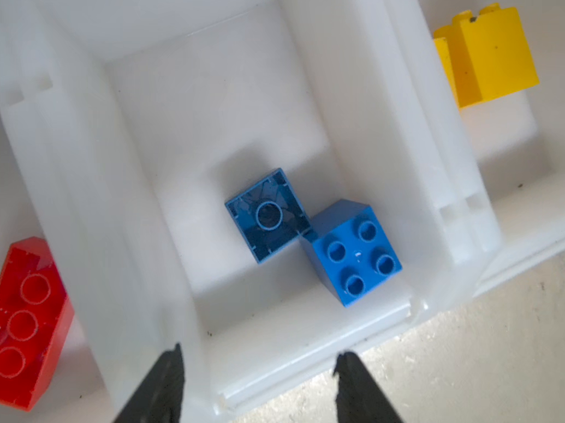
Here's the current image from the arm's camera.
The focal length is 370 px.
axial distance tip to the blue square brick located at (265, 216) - 8.5 centimeters
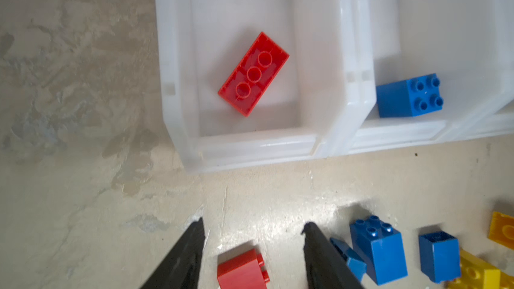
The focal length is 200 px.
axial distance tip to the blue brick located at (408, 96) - 10.4 centimeters
